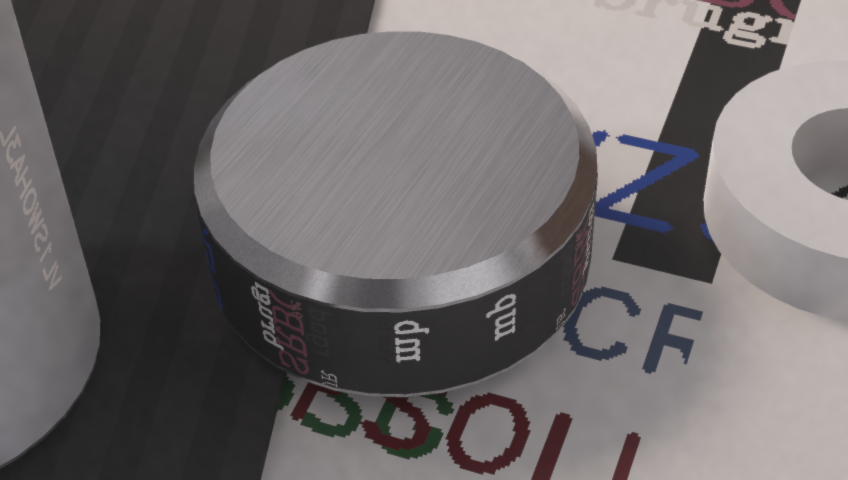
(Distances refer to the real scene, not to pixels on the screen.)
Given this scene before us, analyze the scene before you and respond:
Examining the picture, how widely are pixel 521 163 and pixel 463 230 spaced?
23mm

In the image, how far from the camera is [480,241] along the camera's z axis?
280 millimetres

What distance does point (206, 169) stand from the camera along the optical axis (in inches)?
11.72

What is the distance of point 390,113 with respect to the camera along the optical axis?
0.307 m

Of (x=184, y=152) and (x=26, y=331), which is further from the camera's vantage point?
(x=184, y=152)

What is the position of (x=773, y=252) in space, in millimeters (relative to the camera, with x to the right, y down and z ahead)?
(75, 3, 309)

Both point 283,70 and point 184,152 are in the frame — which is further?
point 184,152

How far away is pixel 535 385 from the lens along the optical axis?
0.302m

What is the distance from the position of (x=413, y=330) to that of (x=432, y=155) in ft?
0.132

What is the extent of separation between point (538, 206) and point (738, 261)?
6.0 cm

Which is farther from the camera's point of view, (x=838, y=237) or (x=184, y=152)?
(x=184, y=152)

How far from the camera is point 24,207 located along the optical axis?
25.7 centimetres

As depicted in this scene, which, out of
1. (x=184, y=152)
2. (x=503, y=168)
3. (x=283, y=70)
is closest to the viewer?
(x=503, y=168)

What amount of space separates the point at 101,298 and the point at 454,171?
86mm

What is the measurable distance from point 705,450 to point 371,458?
0.221ft

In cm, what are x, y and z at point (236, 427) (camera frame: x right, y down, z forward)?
(-3.8, 3.8, 29.3)

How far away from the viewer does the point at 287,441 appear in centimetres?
29.4

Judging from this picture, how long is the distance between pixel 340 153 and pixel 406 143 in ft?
0.046

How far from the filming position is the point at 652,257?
1.073ft

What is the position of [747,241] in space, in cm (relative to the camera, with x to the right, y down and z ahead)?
(7.1, 0.0, 31.5)

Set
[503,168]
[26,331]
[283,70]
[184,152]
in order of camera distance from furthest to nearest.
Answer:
1. [184,152]
2. [283,70]
3. [503,168]
4. [26,331]

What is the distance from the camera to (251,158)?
298 millimetres

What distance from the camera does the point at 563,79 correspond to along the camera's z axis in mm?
372
